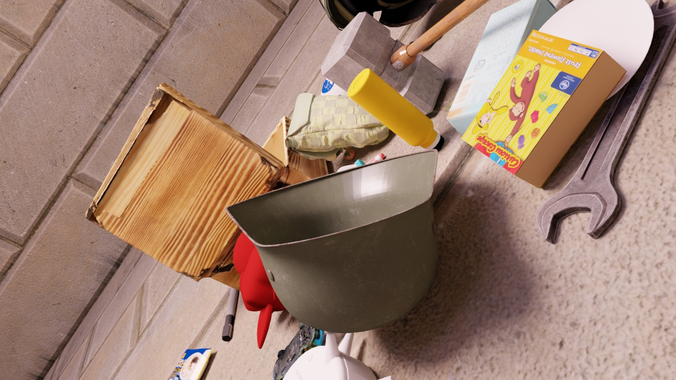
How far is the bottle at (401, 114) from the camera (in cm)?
63.2
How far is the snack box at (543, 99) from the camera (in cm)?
46.9
